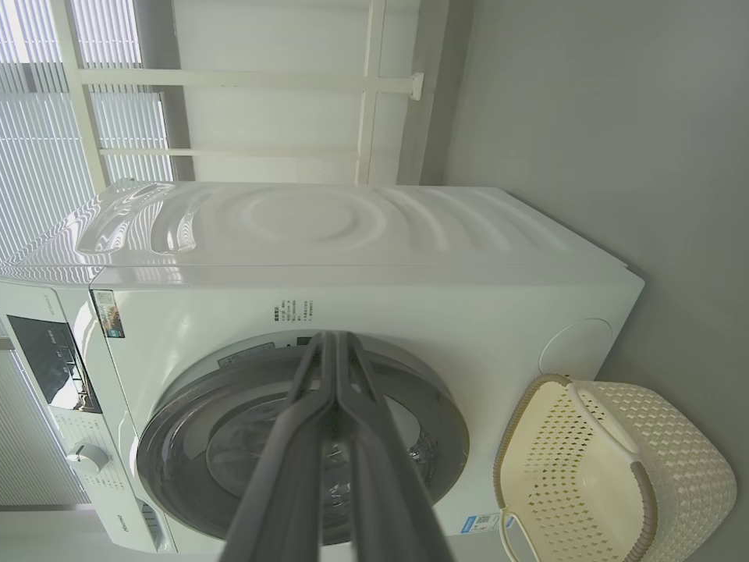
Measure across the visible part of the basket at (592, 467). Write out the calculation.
Physical size ≈ 31.2 cm
Edge pixels: (493, 467), (730, 467)
Size in the image = 730 - 493 = 237 px
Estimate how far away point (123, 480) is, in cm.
62.0
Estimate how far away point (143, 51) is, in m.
1.199
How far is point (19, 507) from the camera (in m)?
2.439
